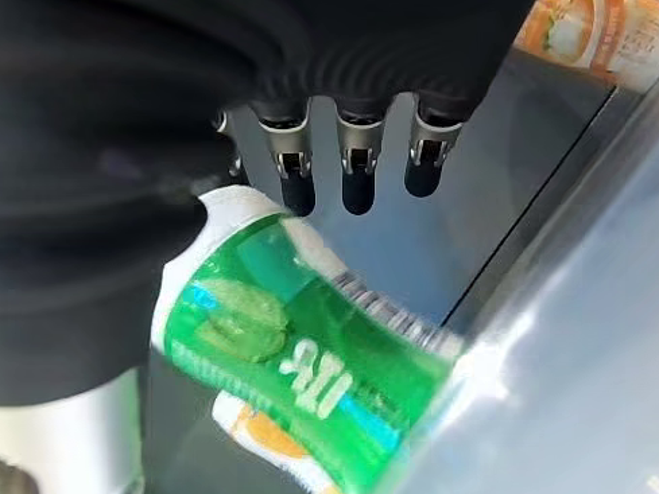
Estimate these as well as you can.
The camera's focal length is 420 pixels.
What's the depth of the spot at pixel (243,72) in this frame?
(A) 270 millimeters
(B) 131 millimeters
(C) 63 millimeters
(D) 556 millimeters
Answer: (C) 63 millimeters
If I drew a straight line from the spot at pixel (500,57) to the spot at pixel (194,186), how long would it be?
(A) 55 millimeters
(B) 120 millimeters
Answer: (A) 55 millimeters
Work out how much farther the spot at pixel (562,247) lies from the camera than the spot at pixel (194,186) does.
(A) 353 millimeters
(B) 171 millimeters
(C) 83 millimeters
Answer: (C) 83 millimeters
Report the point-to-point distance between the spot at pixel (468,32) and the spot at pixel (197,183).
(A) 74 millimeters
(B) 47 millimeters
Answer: (B) 47 millimeters
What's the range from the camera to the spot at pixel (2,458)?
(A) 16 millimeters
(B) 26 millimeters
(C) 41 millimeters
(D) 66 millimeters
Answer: (D) 66 millimeters
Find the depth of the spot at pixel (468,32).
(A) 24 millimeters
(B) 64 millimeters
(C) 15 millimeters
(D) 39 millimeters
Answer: (B) 64 millimeters
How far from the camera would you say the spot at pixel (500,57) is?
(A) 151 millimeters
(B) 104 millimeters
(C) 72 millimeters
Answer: (C) 72 millimeters
